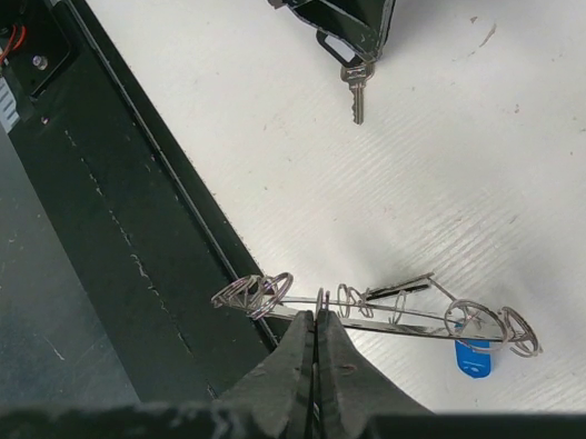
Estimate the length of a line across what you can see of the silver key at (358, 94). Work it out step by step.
Physical size: about 4.4 cm
Endpoints: (358, 66), (358, 123)
Size in pixels = 123 - 66 = 57 px
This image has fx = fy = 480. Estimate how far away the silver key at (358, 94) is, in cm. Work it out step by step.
Depth = focal length * physical size / size in pixels = 480 * 4.4 / 57 = 37.1 cm
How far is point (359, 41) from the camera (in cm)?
32.3
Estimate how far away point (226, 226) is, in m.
0.392
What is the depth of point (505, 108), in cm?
32.0
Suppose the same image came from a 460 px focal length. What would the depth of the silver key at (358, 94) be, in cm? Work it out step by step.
Depth = focal length * physical size / size in pixels = 460 * 4.4 / 57 = 35.5 cm
